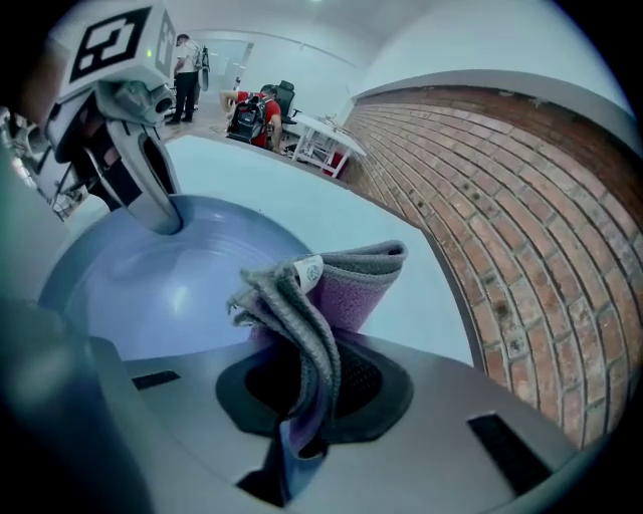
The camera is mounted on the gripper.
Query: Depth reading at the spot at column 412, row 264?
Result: about 27.7 cm
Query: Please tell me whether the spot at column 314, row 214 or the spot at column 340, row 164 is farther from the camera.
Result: the spot at column 340, row 164
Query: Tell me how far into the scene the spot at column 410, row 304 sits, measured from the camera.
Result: about 20.5 cm
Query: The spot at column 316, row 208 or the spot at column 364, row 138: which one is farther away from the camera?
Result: the spot at column 364, row 138
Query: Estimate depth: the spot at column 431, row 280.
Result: about 27.9 cm
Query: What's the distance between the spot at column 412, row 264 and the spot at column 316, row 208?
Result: about 21.6 cm
